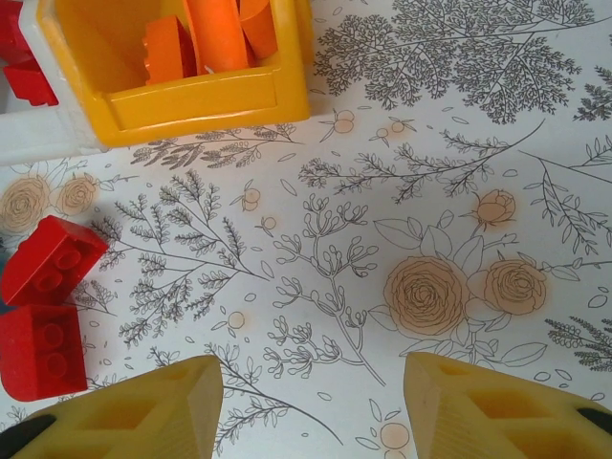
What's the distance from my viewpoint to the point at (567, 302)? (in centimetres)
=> 16.8 cm
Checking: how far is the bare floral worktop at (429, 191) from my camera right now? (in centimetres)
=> 19.5 cm
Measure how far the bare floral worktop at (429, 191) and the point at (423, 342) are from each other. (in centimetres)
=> 7.6 cm
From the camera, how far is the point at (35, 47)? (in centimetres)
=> 18.1 cm
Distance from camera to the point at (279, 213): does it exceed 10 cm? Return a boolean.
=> true
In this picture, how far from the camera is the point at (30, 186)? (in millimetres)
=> 250 mm
